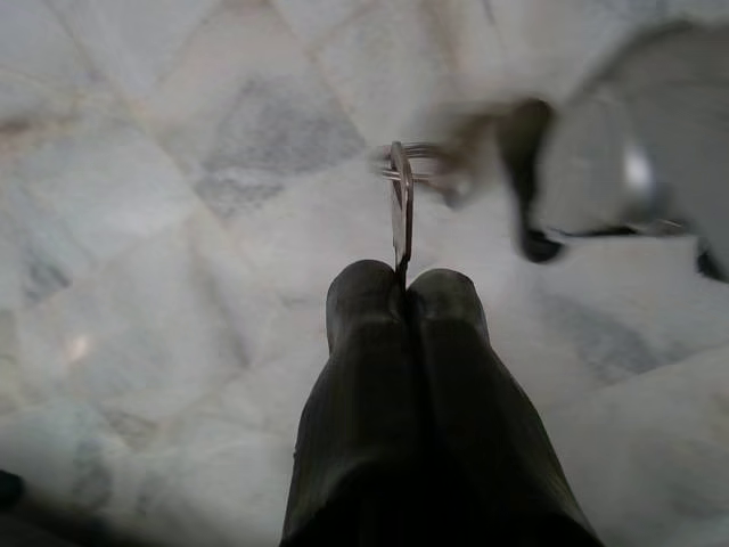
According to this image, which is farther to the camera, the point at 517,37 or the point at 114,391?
the point at 114,391

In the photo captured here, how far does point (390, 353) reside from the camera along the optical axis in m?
0.068

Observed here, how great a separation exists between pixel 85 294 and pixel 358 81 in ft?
1.911

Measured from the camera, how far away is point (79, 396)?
2.853 feet

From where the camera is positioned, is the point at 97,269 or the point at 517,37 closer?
the point at 517,37

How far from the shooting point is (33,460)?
3.136ft

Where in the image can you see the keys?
[401, 204]

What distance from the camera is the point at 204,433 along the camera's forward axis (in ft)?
2.752

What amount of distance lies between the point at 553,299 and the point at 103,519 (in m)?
1.016

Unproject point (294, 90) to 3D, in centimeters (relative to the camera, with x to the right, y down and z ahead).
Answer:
(-9.4, -23.1, 59.3)

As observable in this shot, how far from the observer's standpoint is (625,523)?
0.857m

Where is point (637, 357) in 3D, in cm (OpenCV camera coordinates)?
(37.9, 12.2, 64.5)

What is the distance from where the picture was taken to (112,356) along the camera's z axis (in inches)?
32.34

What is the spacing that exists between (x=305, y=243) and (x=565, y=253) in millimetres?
351

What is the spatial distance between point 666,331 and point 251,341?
0.605m

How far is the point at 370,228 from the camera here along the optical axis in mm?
635

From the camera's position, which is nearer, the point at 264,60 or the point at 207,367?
the point at 264,60

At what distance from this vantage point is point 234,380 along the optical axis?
0.780 metres
